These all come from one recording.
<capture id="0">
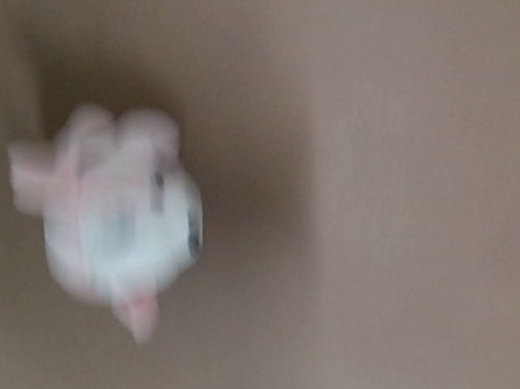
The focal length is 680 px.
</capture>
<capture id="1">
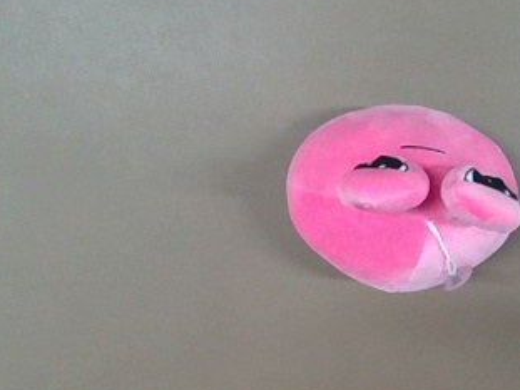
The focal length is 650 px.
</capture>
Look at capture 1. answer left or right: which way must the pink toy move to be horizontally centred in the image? left
